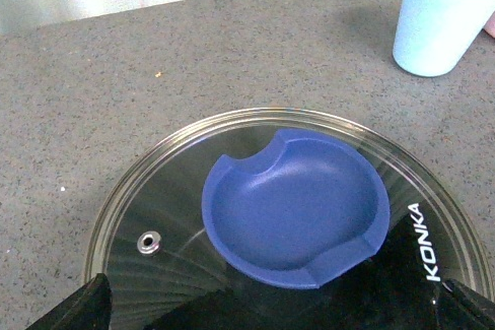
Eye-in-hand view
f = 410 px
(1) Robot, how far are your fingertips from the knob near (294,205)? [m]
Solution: The knob near (294,205) is 0.043 metres away.
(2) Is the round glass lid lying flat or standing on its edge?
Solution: It is lying flat.
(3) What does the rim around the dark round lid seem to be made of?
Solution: Shiny metal
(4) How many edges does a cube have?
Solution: A cube has 12 edges.
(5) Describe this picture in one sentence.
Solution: A round, dark glass lid with a metal rim and a blue round piece on top sits on a speckled grey-brown surface, with part of a light blue object near the top right.
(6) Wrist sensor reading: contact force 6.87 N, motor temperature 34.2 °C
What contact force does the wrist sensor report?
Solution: The wrist sensor reports a contact force of 6.87 N.
